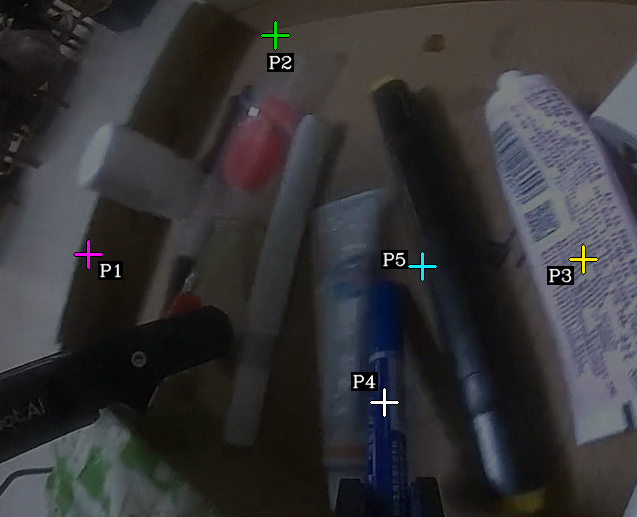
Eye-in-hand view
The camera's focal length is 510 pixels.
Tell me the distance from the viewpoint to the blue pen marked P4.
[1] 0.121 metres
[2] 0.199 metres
[1]

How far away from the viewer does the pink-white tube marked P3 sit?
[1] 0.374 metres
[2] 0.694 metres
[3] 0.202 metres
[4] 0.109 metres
[4]

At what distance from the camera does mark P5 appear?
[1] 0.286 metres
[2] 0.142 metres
[2]

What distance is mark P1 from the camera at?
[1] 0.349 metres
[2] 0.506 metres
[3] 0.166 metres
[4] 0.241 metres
[4]

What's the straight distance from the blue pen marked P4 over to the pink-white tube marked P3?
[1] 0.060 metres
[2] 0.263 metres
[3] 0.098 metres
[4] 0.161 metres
[1]

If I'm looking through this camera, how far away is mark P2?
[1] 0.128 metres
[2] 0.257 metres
[2]

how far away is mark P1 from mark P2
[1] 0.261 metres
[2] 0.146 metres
[2]

